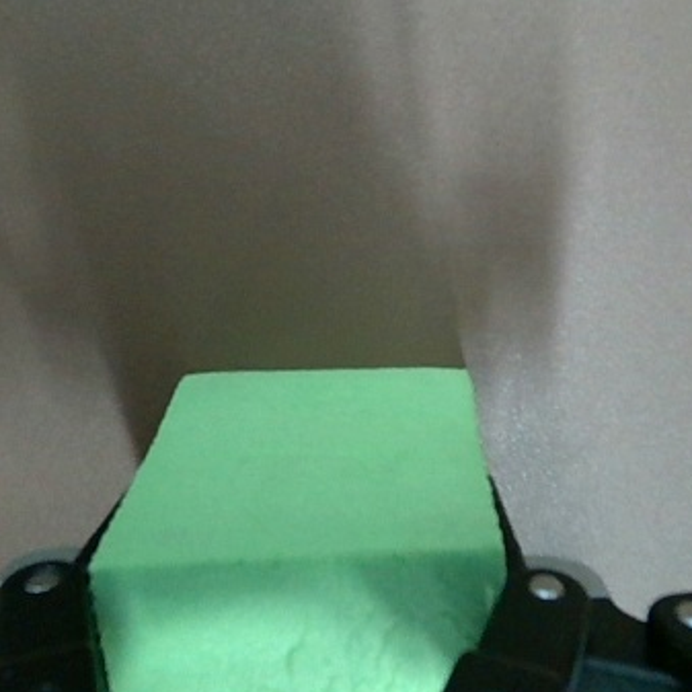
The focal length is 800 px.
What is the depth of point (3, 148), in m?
0.153
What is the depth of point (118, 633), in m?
0.109
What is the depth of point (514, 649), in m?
0.095
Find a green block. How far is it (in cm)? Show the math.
Position in the image: (302, 557)
Endpoints: (101, 545), (502, 545)
Size in the image = 502 - 101 = 401 px
True size ≈ 5.7 cm
Distance from the camera = focal length * true size / size in the image = 800 * 5.7 / 401 = 11.4 cm
